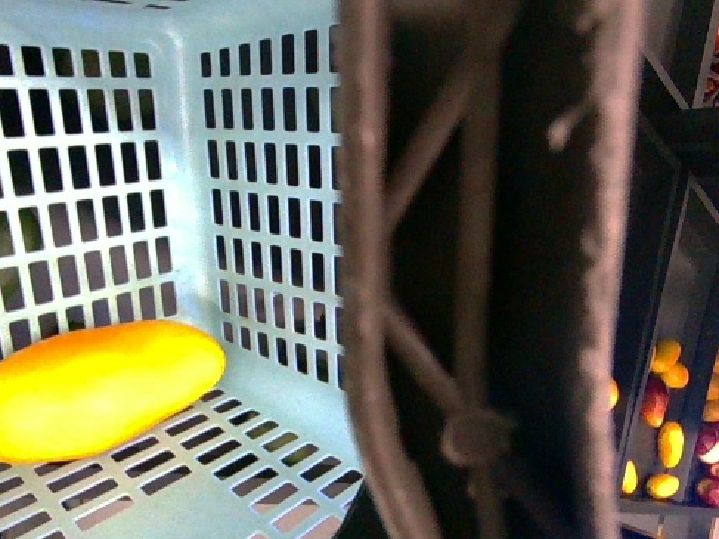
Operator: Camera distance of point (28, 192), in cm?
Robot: approximately 27 centimeters
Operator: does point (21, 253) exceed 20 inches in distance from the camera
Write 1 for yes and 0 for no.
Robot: 0
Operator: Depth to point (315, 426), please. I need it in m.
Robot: approximately 0.32 meters
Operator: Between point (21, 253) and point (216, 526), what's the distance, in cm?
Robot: approximately 16 centimeters
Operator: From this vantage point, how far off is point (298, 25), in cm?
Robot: approximately 26 centimeters
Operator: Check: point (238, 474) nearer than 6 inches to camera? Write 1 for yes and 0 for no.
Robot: 0
